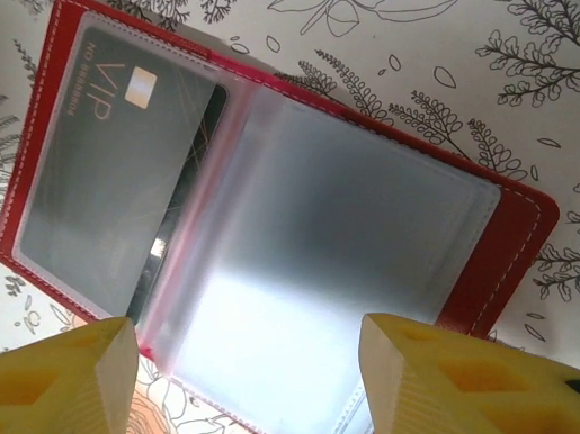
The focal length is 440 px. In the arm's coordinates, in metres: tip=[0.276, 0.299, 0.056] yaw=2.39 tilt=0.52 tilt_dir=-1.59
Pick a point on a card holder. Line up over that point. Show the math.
Card holder: pixel (510, 236)
Spot straight below the gripper: (297, 278)
Offset right in the image ≈ 0.056 m
Offset up in the image ≈ 0.015 m
Image right, in the arm's axes = (cos(yaw), sin(yaw)) = (cos(2.39), sin(2.39)) = (-0.731, 0.683)
Image up, in the arm's axes = (-sin(yaw), cos(yaw)) = (-0.683, -0.731)
Move = offset right · image right + offset up · image up = 0.056 · (-0.731, 0.683) + 0.015 · (-0.683, -0.731) = (-0.051, 0.027) m
New position = tip + move = (0.276, 0.299) + (-0.051, 0.027) = (0.225, 0.326) m
Distance to move = √((-0.051)² + 0.027²) = 0.058 m
Already lined up (within 0.02 m)? 0.058 ≥ 0.02, so no
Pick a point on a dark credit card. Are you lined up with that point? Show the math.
Dark credit card: pixel (116, 180)
Spot straight below the gripper: (297, 278)
Offset right in the image ≈ -0.057 m
Offset up in the image ≈ 0.029 m
Image right, in the arm's axes = (cos(yaw), sin(yaw)) = (cos(2.39), sin(2.39)) = (-0.731, 0.683)
Image up, in the arm's axes = (-sin(yaw), cos(yaw)) = (-0.683, -0.731)
Move = offset right · image right + offset up · image up = -0.057 · (-0.731, 0.683) + 0.029 · (-0.683, -0.731) = (0.022, -0.060) m
New position = tip + move = (0.276, 0.299) + (0.022, -0.060) = (0.298, 0.239) m
Distance to move = √(0.022² + (-0.060)²) = 0.064 m
Lined up (within 0.02 m)? 0.064 ≥ 0.02, so no
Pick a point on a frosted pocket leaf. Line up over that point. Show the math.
Frosted pocket leaf: pixel (353, 236)
Spot straight below the gripper: (297, 278)
Offset right in the image ≈ 0.017 m
Offset up in the image ≈ 0.013 m
Image right, in the arm's axes = (cos(yaw), sin(yaw)) = (cos(2.39), sin(2.39)) = (-0.731, 0.683)
Image up, in the arm's axes = (-sin(yaw), cos(yaw)) = (-0.683, -0.731)
Move = offset right · image right + offset up · image up = 0.017 · (-0.731, 0.683) + 0.013 · (-0.683, -0.731) = (-0.021, 0.002) m
New position = tip + move = (0.276, 0.299) + (-0.021, 0.002) = (0.255, 0.301) m
Distance to move = √((-0.021)² + 0.002²) = 0.021 m
Already lined up (within 0.02 m)? 0.021 ≥ 0.02, so no
